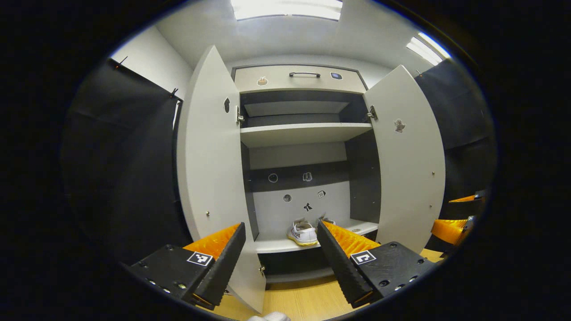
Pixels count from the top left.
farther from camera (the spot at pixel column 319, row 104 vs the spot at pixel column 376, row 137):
the spot at pixel column 319, row 104
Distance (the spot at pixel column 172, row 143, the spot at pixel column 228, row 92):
769 mm
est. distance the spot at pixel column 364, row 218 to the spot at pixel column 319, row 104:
610 mm
